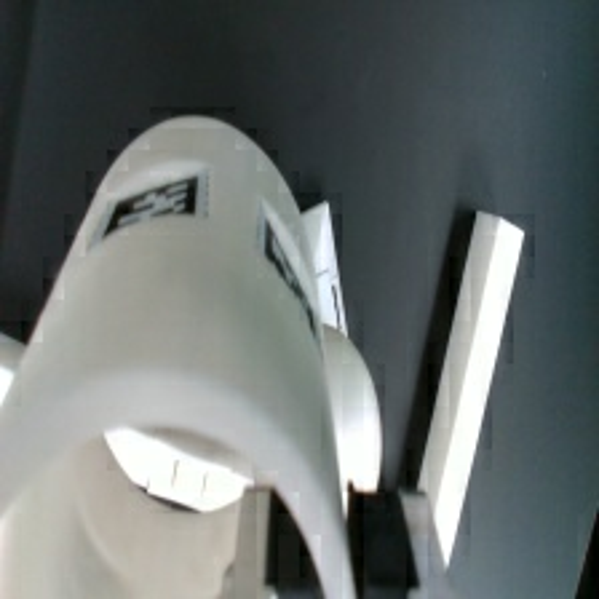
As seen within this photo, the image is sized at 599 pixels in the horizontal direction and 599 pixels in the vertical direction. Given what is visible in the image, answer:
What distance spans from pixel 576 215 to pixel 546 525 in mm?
152

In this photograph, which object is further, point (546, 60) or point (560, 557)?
point (560, 557)

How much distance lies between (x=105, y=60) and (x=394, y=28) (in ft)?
0.649

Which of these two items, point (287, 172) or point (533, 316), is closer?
point (287, 172)

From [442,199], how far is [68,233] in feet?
0.879

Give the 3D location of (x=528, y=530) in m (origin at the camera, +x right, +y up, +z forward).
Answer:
(0.194, -0.115, 0.368)

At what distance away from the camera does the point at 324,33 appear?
0.297 metres

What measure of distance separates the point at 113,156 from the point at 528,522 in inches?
14.56

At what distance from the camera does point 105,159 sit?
11.16 inches

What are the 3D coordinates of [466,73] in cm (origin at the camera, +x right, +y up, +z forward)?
(12.2, 9.3, 31.6)

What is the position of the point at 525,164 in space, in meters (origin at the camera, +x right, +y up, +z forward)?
(0.173, 0.057, 0.332)

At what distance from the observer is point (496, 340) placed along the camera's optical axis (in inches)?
12.17

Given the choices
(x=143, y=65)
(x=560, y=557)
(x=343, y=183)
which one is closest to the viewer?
(x=143, y=65)

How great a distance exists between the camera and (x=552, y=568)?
0.376 meters

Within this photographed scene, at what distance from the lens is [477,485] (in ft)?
1.165

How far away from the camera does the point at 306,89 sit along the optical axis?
30.0 centimetres

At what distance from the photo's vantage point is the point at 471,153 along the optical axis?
324 mm

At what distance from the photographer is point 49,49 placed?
27.1 cm

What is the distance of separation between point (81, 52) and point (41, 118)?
0.117ft

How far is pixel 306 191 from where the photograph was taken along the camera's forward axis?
0.307 meters

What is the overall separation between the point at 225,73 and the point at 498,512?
298 millimetres

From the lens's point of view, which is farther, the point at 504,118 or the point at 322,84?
the point at 504,118

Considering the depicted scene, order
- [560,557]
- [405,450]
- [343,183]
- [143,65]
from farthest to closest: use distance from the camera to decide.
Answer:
1. [560,557]
2. [405,450]
3. [343,183]
4. [143,65]
